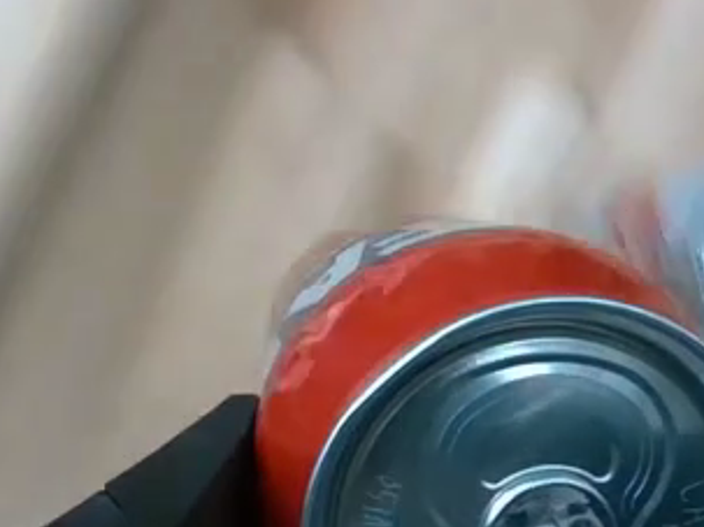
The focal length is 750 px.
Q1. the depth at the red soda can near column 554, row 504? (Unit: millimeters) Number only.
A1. 80

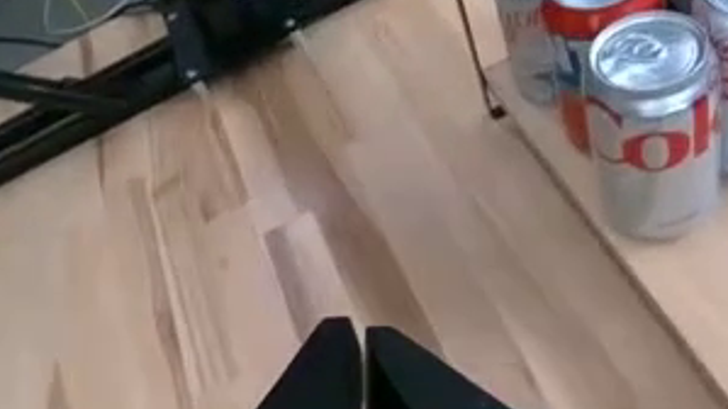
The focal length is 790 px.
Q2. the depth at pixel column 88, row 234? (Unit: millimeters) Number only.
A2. 694

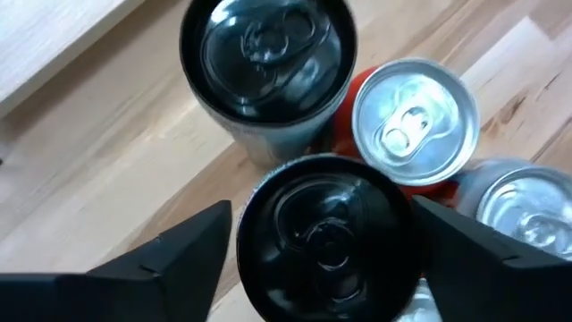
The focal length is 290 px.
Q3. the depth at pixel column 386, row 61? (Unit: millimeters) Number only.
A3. 252

